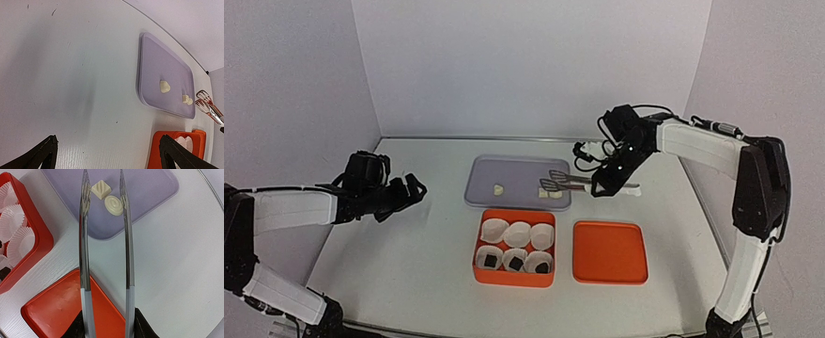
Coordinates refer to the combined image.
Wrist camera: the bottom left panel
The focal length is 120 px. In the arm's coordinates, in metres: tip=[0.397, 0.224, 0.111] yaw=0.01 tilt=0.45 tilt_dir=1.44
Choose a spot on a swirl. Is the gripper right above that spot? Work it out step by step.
Swirl: pixel (114, 205)
Spot straight below the gripper: (104, 283)
Offset right in the picture ≈ 0.018 m
Offset up in the picture ≈ 0.131 m
Picture right, in the arm's axes = (cos(yaw), sin(yaw)) = (cos(0.01), sin(0.01)) = (1.000, 0.010)
Picture up, in the arm's axes = (-sin(yaw), cos(yaw)) = (-0.010, 1.000)
Move = offset right * picture right + offset up * picture up = 0.018 * (1.000, 0.010) + 0.131 * (-0.010, 1.000) = (0.017, 0.131) m
New position = tip + move = (0.397, 0.224) + (0.017, 0.131) = (0.414, 0.355) m
Length of the move = sqrt(0.017^2 + 0.131^2) = 0.132 m
Lined up (within 0.02 m)? 0.132 >= 0.02, so no
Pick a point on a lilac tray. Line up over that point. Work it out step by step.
Lilac tray: pixel (146, 186)
Spot straight below the gripper: (104, 283)
Offset right in the picture ≈ 0.085 m
Offset up in the picture ≈ 0.178 m
Picture right, in the arm's axes = (cos(yaw), sin(yaw)) = (cos(0.01), sin(0.01)) = (1.000, 0.010)
Picture up, in the arm's axes = (-sin(yaw), cos(yaw)) = (-0.010, 1.000)
Move = offset right * picture right + offset up * picture up = 0.085 * (1.000, 0.010) + 0.178 * (-0.010, 1.000) = (0.083, 0.179) m
New position = tip + move = (0.397, 0.224) + (0.083, 0.179) = (0.480, 0.403) m
Length of the move = sqrt(0.083^2 + 0.179^2) = 0.197 m
Lined up before the move (within 0.02 m)? 0.197 >= 0.02, so no
